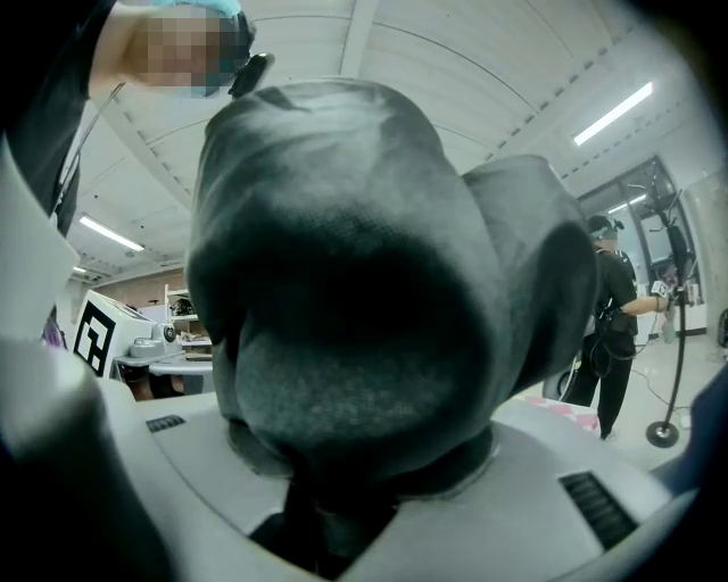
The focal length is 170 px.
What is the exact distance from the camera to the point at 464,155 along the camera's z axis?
1674 millimetres

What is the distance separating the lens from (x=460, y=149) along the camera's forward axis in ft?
5.223

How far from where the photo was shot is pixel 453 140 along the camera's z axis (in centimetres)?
146.8
